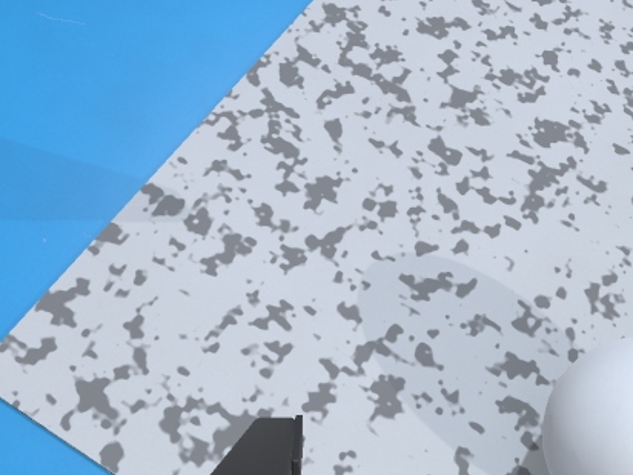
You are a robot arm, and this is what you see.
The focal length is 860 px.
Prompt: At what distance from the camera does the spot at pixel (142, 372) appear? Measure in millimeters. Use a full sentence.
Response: The z-distance from the camera to the spot at pixel (142, 372) is 195 mm.

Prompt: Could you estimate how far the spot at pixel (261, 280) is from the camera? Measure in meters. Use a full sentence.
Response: In this image, the depth of the spot at pixel (261, 280) is roughly 0.210 m.

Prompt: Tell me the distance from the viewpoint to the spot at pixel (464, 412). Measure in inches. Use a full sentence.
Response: The spot at pixel (464, 412) lies at roughly 7.9 in from the camera.

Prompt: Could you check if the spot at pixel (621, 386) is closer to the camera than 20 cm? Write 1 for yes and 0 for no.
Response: 1

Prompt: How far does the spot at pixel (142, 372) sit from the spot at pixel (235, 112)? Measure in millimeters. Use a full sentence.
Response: The distance separating the spot at pixel (235, 112) and the spot at pixel (142, 372) is roughly 78 mm.

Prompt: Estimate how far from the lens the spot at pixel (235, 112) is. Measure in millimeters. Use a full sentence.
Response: The spot at pixel (235, 112) has a depth from the camera of 235 mm.

